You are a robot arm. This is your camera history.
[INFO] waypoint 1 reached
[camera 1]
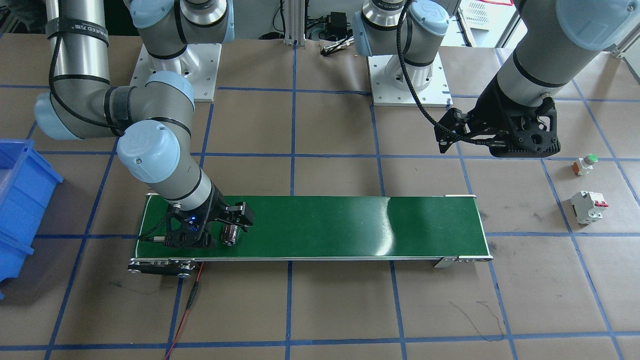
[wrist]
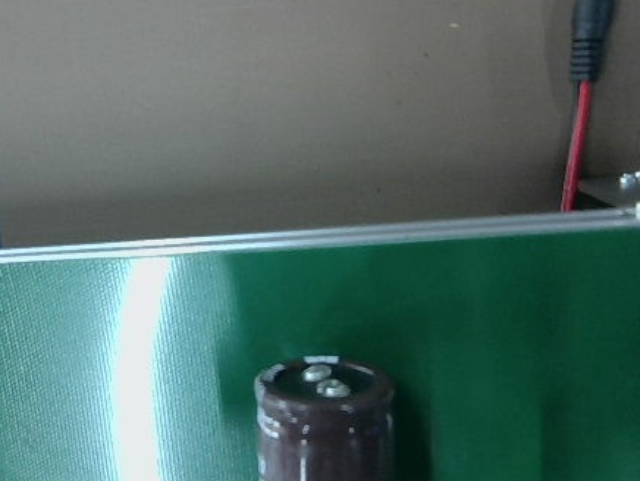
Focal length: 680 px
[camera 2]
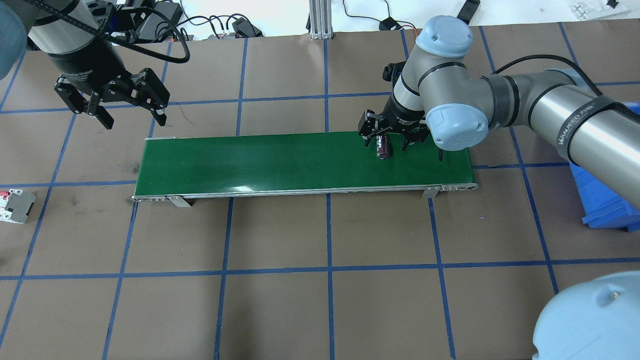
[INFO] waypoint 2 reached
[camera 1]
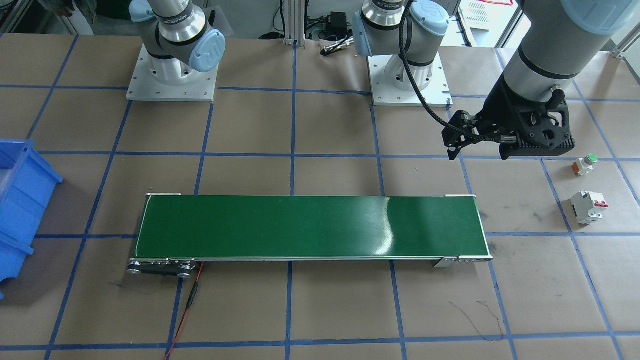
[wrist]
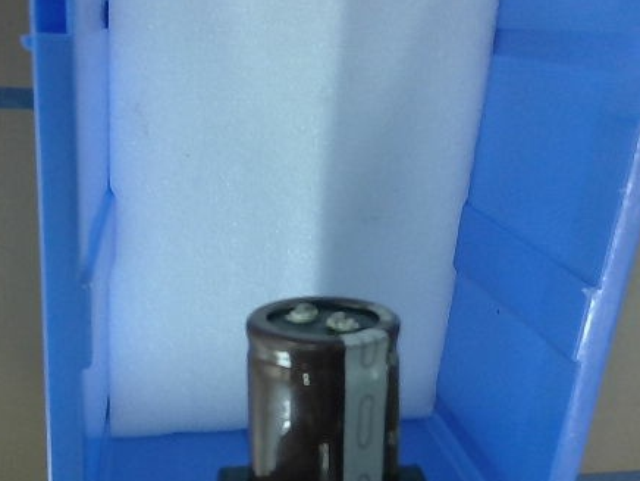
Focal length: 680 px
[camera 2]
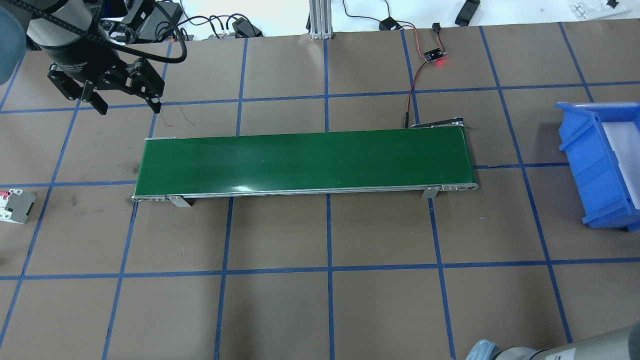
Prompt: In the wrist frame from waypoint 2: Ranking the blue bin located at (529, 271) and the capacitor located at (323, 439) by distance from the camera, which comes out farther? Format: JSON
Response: {"answer": "blue bin"}

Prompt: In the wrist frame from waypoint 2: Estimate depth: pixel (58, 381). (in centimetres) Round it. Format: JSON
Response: {"answer_cm": 23}

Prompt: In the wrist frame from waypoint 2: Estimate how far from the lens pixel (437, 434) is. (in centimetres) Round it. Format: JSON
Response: {"answer_cm": 37}

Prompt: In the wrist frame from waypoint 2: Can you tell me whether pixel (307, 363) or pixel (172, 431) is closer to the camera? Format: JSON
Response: {"answer": "pixel (307, 363)"}

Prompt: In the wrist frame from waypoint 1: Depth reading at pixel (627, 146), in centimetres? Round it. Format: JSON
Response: {"answer_cm": 21}

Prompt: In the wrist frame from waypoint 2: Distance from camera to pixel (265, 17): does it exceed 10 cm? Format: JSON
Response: {"answer": true}

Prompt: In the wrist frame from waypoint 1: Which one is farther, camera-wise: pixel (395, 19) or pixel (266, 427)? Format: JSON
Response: {"answer": "pixel (395, 19)"}

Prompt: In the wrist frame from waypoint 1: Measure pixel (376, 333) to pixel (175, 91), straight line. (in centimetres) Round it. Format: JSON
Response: {"answer_cm": 11}

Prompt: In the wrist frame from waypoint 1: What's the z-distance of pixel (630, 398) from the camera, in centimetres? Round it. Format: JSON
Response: {"answer_cm": 16}

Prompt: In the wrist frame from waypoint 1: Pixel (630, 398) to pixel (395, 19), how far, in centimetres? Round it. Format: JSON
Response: {"answer_cm": 13}

